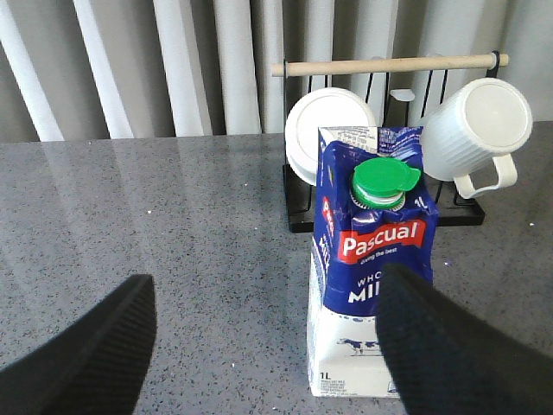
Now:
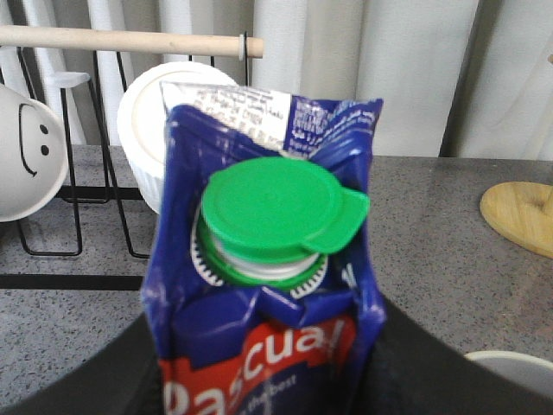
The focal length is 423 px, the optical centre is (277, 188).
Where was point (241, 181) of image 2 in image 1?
moved
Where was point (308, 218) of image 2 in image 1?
moved
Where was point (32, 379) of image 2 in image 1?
hidden
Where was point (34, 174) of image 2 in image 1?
hidden
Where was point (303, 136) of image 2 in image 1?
moved
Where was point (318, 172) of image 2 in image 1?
moved
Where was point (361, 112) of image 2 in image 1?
moved
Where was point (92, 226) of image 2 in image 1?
hidden
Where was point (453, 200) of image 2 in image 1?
out of view
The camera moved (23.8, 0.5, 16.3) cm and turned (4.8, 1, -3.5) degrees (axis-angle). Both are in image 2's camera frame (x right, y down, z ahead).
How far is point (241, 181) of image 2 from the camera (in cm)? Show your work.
Match in image 1: it moved, so can't triangulate
Depth ≈ 8.5 cm
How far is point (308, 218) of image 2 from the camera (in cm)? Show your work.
Match in image 1: it moved, so can't triangulate
Depth ≈ 7.8 cm
